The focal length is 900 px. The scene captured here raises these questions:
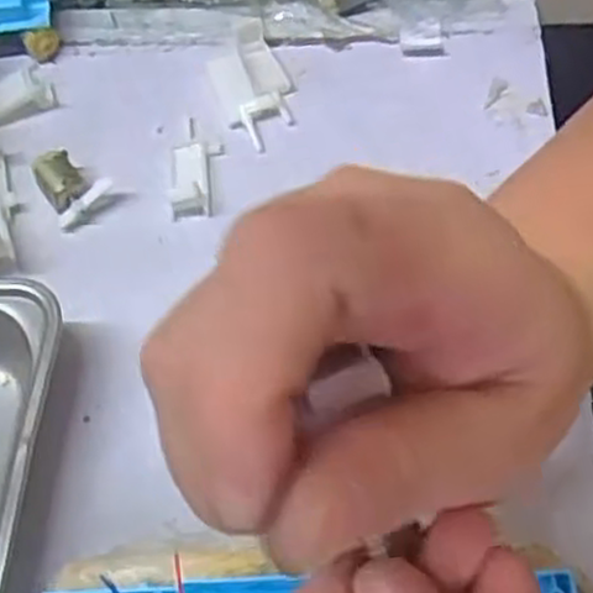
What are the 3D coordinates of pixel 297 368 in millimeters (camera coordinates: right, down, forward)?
(0, 10, 127)

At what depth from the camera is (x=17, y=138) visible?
42.8 cm

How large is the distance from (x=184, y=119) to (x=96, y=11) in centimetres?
9.4

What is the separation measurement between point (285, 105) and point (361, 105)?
36 millimetres

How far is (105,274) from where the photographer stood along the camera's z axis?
38.6 cm

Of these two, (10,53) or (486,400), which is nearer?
(486,400)

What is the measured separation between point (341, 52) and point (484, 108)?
0.079 m

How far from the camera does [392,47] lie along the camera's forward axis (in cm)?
44.4

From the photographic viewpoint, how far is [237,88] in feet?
1.395

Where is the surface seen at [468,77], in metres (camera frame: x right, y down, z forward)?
(0.082, -0.105, 0.430)

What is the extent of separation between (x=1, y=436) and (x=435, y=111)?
0.789 feet

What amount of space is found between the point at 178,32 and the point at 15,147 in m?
0.104

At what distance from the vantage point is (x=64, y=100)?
0.442 meters

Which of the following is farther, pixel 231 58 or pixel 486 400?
pixel 231 58

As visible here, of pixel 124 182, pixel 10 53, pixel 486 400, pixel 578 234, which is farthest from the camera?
pixel 10 53

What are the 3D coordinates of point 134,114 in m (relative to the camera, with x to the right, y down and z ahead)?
(-0.079, -0.089, 0.433)

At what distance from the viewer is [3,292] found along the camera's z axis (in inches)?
13.39

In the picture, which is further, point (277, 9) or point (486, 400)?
point (277, 9)

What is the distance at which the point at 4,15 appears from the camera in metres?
0.434

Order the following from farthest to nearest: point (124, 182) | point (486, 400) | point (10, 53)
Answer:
point (10, 53)
point (124, 182)
point (486, 400)

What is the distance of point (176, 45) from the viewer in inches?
17.85

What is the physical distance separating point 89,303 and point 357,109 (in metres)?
0.157

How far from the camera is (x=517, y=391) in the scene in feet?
0.552
